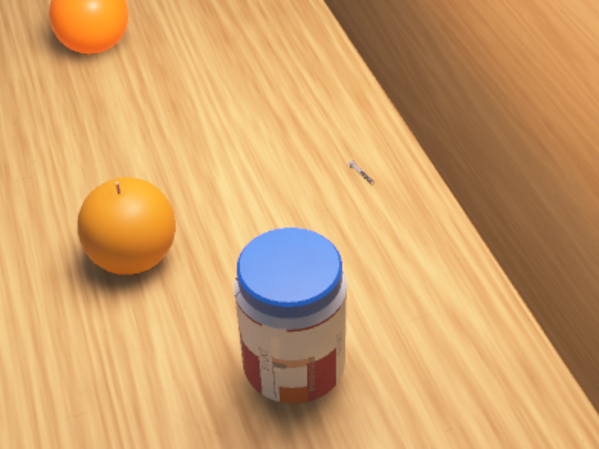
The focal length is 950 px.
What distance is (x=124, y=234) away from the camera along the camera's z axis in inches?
26.22

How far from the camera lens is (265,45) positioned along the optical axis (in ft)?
2.984

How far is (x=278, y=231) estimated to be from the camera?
59.5 cm

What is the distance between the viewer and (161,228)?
2.229 feet

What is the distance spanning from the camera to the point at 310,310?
0.562m

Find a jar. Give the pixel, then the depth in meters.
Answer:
[291, 313], 0.560 meters
